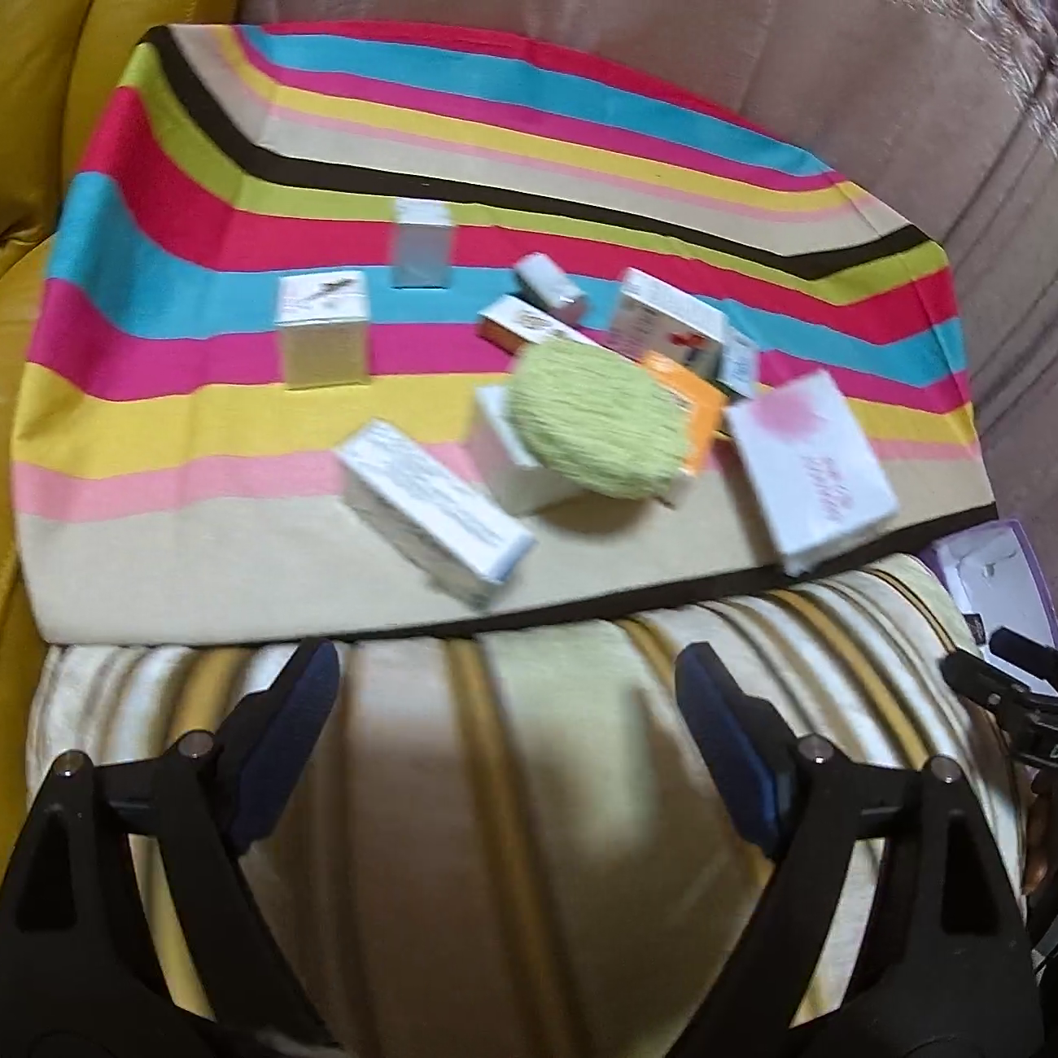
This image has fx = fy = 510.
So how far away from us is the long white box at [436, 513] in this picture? Close to 16 centimetres.
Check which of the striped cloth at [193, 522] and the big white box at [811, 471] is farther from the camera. Probably the big white box.
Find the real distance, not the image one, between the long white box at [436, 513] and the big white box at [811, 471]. I'd say 18 centimetres.
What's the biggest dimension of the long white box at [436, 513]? My estimate is 8 centimetres.
